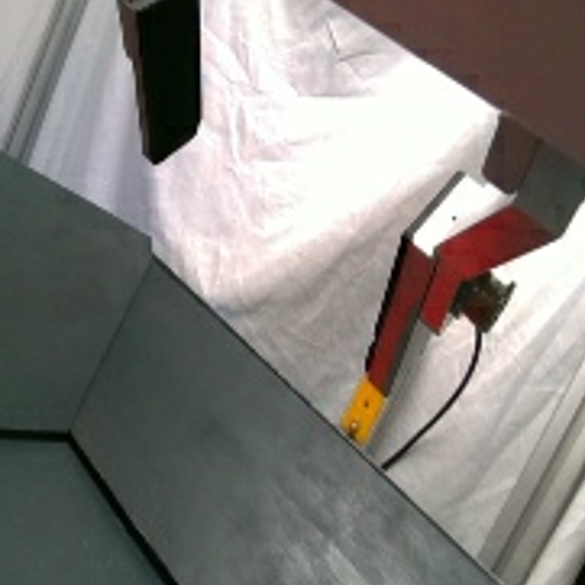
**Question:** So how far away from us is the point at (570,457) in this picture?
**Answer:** 0.503 metres

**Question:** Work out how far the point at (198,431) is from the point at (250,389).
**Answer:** 0.068 metres

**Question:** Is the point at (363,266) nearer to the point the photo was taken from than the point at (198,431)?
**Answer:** No

